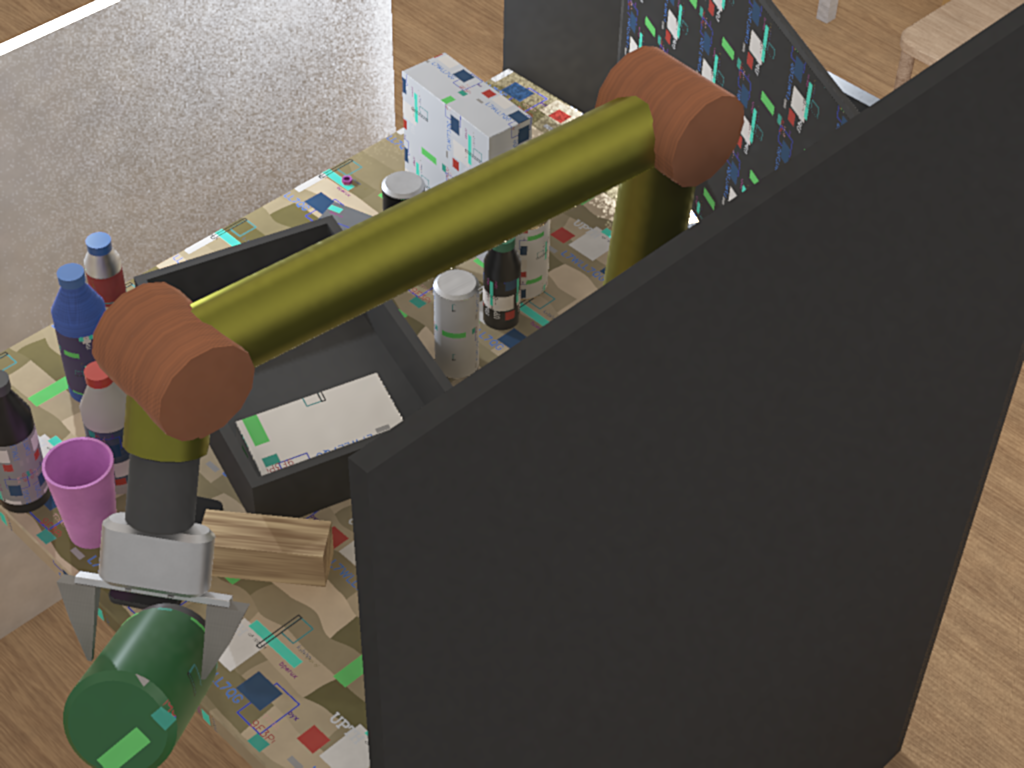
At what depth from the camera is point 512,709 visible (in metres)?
1.570

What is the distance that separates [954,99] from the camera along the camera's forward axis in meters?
1.567

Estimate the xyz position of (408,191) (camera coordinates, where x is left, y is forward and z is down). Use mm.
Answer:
(126, 2133, -235)

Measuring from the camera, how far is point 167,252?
8.693 feet

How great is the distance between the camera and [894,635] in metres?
2.353

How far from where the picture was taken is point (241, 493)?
1.930 m

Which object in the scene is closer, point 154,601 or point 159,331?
point 159,331

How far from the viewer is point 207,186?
2.637 m

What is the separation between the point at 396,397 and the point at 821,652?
0.613 meters

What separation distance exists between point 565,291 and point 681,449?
27.48 inches

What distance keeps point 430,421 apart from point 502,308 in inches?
36.06

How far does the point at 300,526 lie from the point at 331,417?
0.165m

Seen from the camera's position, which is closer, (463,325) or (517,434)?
(517,434)

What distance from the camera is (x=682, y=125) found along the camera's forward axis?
141.3 centimetres

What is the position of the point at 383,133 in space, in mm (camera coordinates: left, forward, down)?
(211, 2873, -412)

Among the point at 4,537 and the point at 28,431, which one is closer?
the point at 28,431

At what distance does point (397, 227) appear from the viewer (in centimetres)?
136.3

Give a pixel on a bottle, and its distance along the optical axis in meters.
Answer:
[502,286], 2.105 meters
